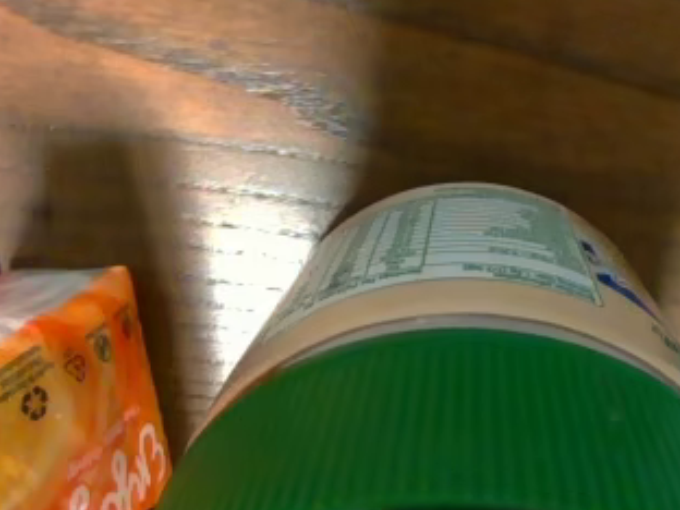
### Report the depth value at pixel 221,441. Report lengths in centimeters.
7.1 centimeters.

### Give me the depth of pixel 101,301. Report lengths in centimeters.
12.6 centimeters.

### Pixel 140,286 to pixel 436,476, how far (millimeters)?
94 millimeters.

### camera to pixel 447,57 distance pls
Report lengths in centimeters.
11.4 centimeters.

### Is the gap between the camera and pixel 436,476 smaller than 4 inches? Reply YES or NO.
YES.

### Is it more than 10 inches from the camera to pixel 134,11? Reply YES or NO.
NO.

